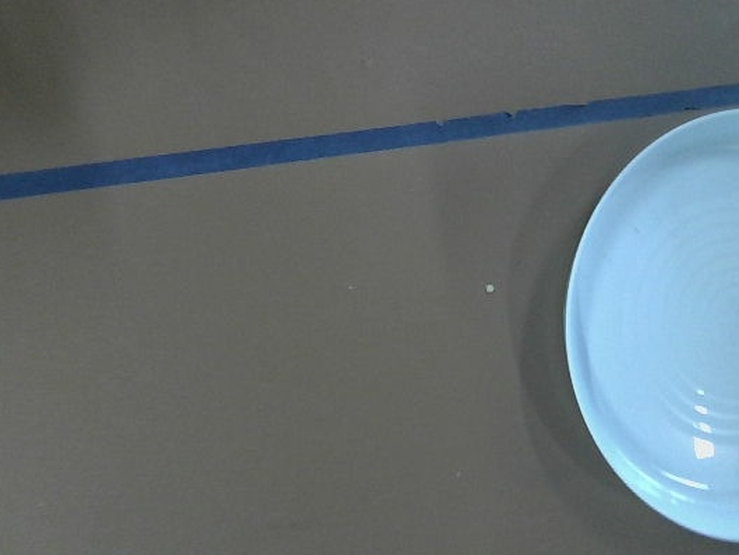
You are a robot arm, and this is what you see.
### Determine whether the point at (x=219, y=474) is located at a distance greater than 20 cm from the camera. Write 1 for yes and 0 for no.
1

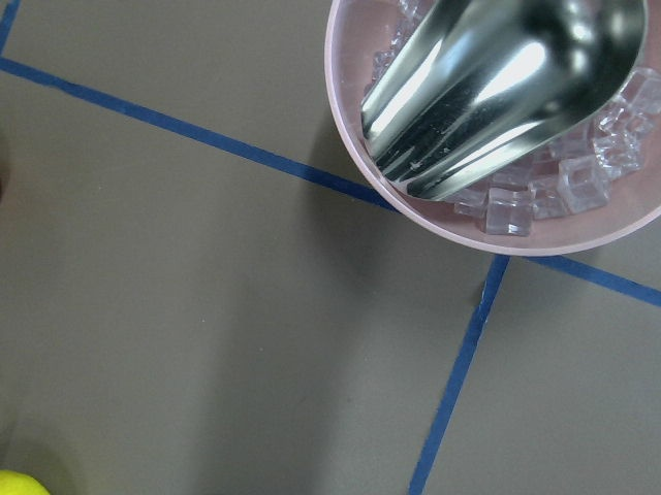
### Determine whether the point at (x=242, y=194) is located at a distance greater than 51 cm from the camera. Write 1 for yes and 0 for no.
0

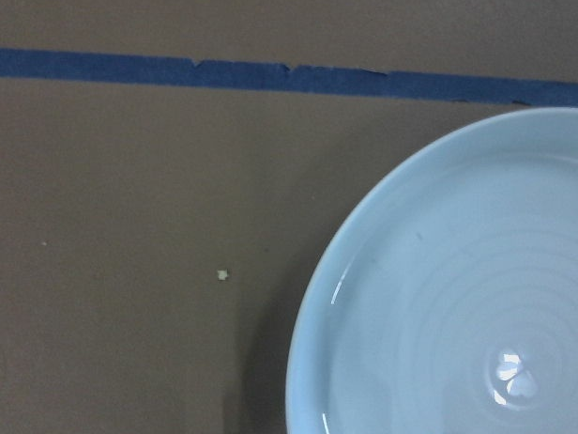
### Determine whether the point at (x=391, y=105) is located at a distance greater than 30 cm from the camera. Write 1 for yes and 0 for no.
0

